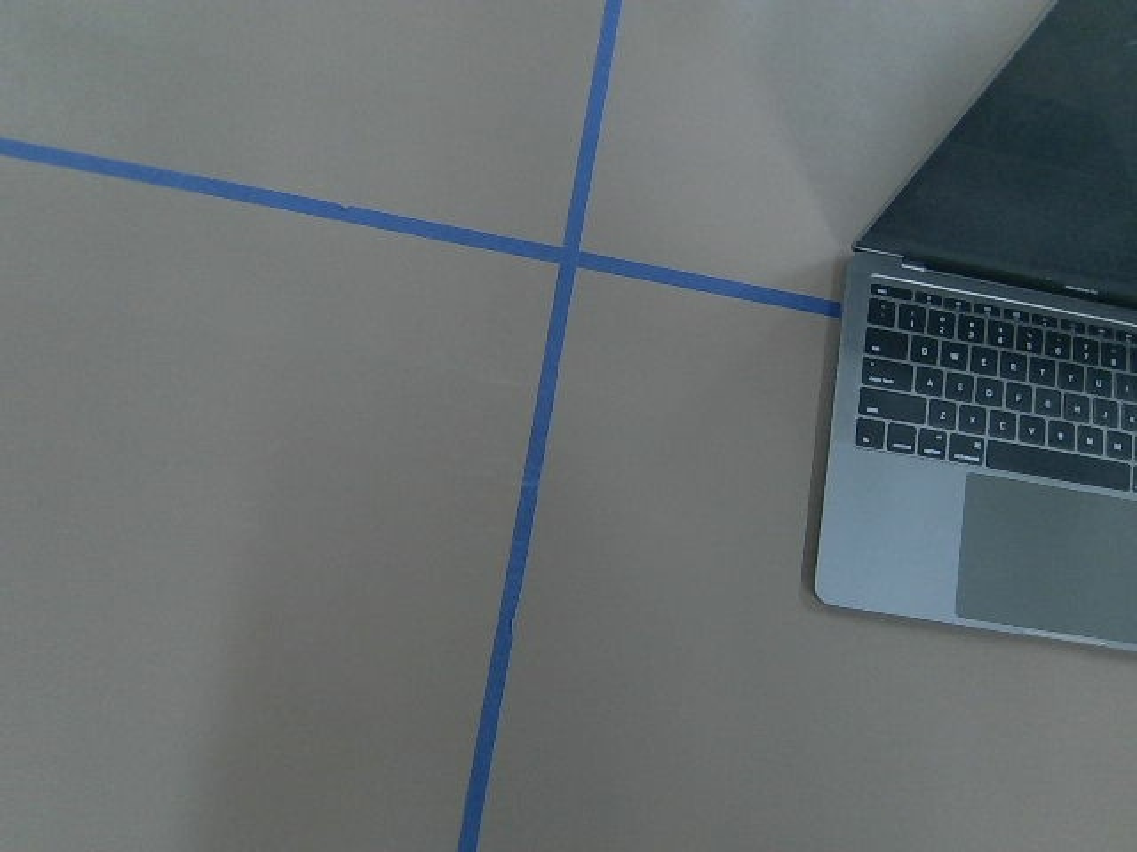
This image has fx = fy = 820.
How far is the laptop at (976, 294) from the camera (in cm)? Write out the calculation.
True size ~ 28.9 cm
Endpoints: (976, 102), (976, 627)
Apparent size = 627 - 102 = 525 px
Distance from the camera = focal length * true size / apparent size = 820 * 28.9 / 525 = 45.1 cm
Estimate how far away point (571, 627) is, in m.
0.464
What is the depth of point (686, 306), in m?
0.496
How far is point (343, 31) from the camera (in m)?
0.497
